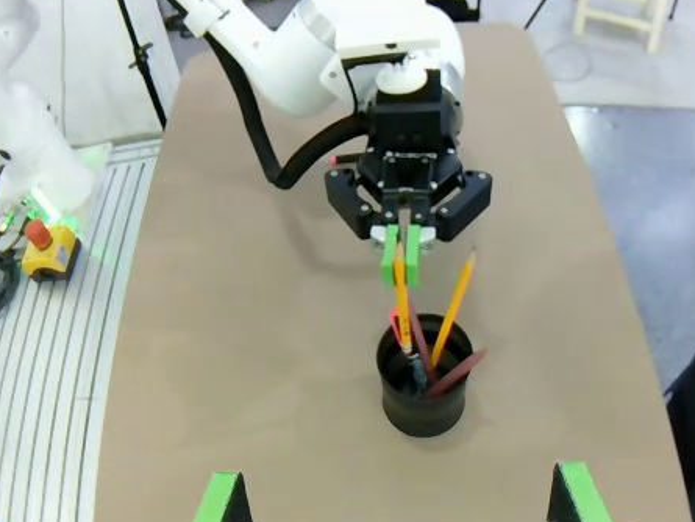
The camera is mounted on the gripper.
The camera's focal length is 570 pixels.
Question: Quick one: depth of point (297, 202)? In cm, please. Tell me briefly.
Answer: Maybe 72.4 centimetres.

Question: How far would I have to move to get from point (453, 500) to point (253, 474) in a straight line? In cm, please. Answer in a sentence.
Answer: I'd say 19.5 centimetres.

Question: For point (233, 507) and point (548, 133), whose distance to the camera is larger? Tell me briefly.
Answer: Farther: point (548, 133)

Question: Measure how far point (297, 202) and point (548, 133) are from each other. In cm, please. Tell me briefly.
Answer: Close to 36.2 centimetres.

